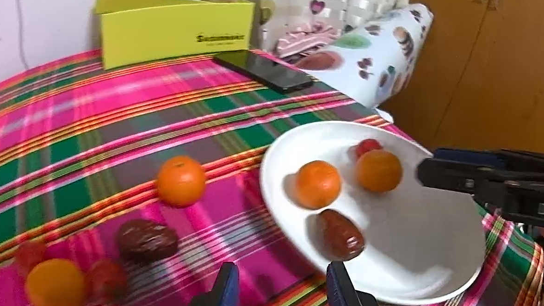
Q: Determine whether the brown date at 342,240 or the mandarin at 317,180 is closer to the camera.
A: The brown date.
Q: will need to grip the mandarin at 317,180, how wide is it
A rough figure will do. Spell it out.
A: Three centimetres.
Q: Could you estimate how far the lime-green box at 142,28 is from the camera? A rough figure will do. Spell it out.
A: Thirty-five centimetres.
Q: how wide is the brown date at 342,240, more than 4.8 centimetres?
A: No.
